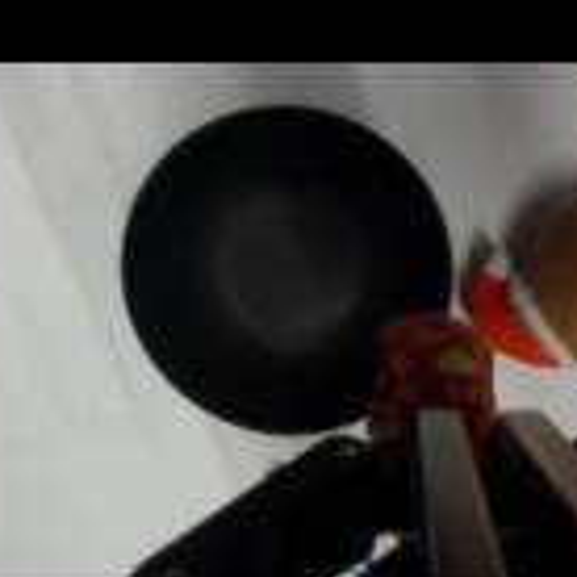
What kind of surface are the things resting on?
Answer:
They are on a pale, whitish surface that looks like cloth.
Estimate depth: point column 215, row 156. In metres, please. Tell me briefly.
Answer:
Approximately 0.283 meters.
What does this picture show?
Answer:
A gripper holds a red and orange patterned object at the edge of a round black bowl, with a brown, red and white object partly in view on the right.
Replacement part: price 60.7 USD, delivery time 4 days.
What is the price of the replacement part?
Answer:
The replacement part costs 60.7 USD.
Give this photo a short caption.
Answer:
Gripper beside a black bowl
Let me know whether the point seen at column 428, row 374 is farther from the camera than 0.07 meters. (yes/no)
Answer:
yes
